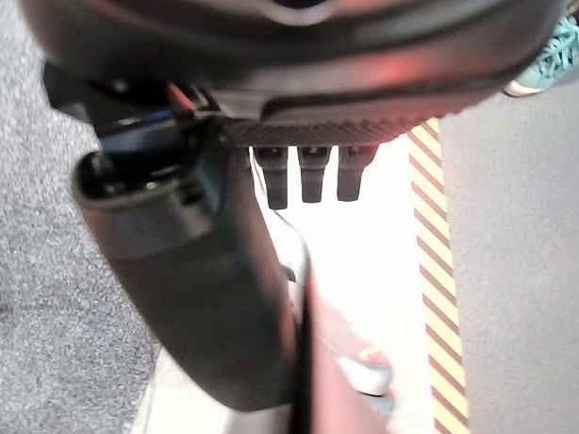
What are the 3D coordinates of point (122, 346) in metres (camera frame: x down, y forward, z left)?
(0.197, 0.422, 0.255)

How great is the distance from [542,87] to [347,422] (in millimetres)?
738

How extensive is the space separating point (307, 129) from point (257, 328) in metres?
0.054

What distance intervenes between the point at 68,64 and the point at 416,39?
0.196 feet

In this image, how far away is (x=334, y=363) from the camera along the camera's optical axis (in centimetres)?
9.9

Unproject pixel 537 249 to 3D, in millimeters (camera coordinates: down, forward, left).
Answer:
(63, 552, -481)

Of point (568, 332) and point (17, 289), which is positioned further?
point (568, 332)

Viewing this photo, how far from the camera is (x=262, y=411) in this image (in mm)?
94

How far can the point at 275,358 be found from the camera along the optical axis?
0.266ft

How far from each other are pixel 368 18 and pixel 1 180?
608 mm

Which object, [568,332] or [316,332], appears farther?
[568,332]

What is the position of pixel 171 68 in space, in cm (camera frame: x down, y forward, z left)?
(-2.6, 5.1, 2.1)

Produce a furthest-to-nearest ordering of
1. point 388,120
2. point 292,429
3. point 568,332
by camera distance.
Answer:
point 568,332
point 292,429
point 388,120

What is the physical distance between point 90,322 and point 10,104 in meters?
0.379

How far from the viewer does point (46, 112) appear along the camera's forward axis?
463mm

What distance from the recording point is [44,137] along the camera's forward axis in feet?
1.498

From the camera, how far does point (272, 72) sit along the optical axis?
5.2 cm

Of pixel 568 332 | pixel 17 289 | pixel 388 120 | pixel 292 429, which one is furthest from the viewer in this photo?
pixel 568 332

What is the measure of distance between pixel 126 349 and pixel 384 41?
1.680 ft

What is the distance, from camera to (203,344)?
0.074 meters

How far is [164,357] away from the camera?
1.396ft

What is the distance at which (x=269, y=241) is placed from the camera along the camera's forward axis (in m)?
0.076

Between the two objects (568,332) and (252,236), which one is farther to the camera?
(568,332)
